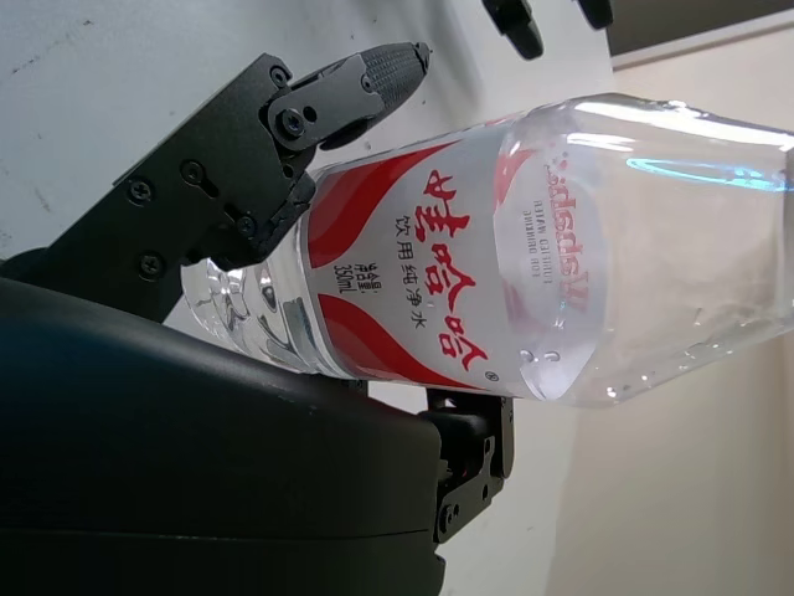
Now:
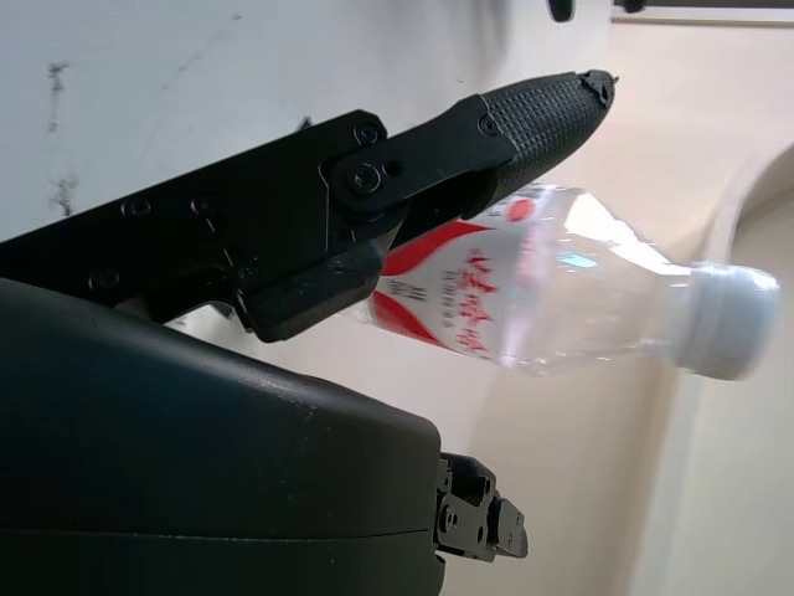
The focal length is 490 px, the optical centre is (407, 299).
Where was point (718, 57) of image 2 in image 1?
[737, 70]
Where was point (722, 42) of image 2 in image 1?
[737, 56]
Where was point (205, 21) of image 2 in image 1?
[46, 53]
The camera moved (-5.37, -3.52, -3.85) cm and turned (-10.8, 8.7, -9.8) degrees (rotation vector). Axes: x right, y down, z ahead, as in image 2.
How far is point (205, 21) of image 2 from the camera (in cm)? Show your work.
Same point in image 1: (46, 53)
Lens distortion: small
Corrected for the turn = (46, 53) rotated by (10.8, -8.7, 9.8) degrees = (-81, -214)
Disparity in x = -81 − 205 = -286 px
Pixels from centre = -81 − 407 = -488 px
Depth = (focal length × move right − pixels from centre × move ahead) ÷ disparity = (490 × (-5.37) − (-488) × (-3.85)) ÷ (-286) = (-2631.3 − 1878.8) ÷ (-286) = -4510.1 ÷ (-286) = 15.8 cm
